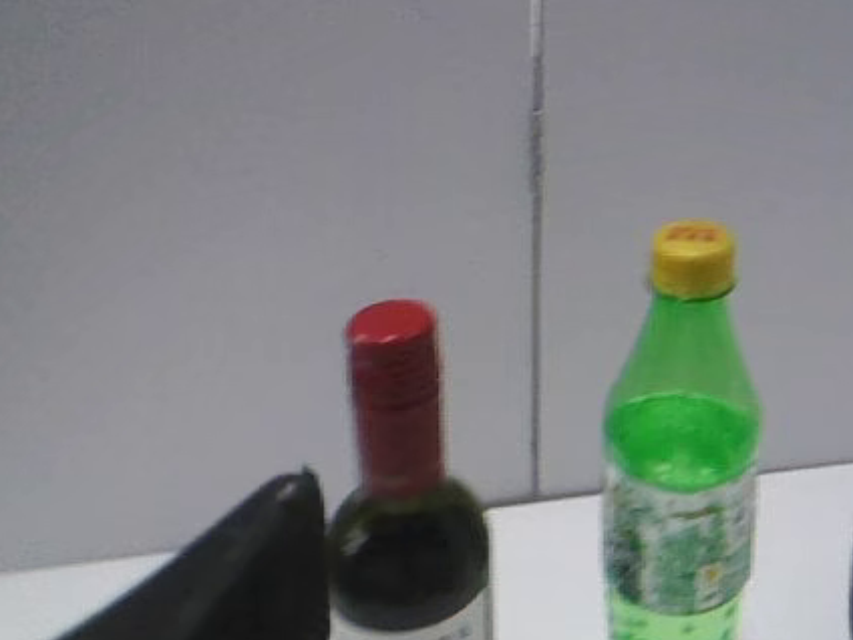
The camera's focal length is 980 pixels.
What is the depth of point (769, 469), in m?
0.616
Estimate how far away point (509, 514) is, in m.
0.598
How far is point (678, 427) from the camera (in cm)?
35.6
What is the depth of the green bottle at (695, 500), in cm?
37.0
